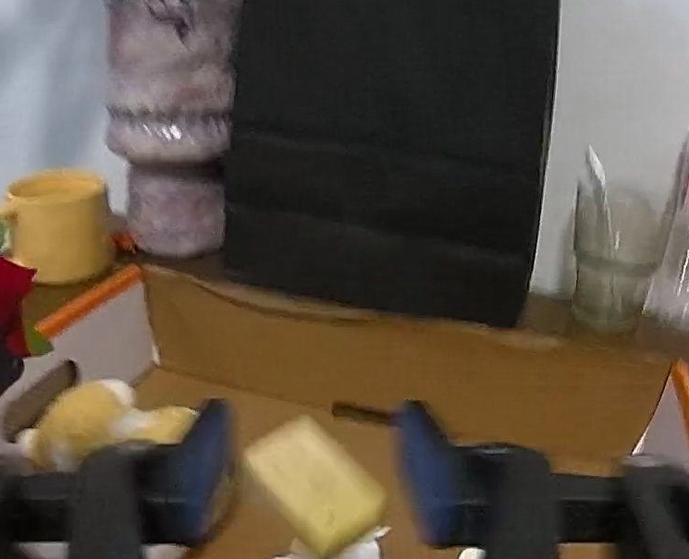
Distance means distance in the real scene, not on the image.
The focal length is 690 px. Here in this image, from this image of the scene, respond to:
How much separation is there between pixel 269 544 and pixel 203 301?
163 mm

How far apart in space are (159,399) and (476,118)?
0.960 ft

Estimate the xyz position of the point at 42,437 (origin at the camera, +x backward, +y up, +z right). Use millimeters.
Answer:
(-304, -78, -145)

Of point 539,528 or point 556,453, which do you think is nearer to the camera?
point 539,528

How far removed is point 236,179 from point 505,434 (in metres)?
0.312

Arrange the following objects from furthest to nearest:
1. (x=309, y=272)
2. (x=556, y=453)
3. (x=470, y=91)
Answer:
(x=309, y=272), (x=470, y=91), (x=556, y=453)

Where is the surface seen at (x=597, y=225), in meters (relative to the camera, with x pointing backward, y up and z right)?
(-0.553, 0.044, 0.214)

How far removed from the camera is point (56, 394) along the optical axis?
35.1 centimetres

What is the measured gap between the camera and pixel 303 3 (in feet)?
1.657

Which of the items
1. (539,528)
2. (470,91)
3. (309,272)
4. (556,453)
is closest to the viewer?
(539,528)

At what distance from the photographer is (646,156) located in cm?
55.3

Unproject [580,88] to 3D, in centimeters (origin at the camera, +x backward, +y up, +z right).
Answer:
(-55.3, 16.3, 20.4)

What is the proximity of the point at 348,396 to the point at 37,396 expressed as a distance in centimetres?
18.0

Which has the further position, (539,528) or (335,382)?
(335,382)

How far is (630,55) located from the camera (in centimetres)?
52.6

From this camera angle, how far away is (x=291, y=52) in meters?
0.520

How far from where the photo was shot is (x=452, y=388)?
1.278 feet

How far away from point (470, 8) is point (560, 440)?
11.77 inches

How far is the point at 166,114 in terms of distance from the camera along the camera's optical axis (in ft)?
1.867

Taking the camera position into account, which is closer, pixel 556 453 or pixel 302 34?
pixel 556 453

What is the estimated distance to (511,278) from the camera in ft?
1.676

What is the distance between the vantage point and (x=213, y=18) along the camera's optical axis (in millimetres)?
554

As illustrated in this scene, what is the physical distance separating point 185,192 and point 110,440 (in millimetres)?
361
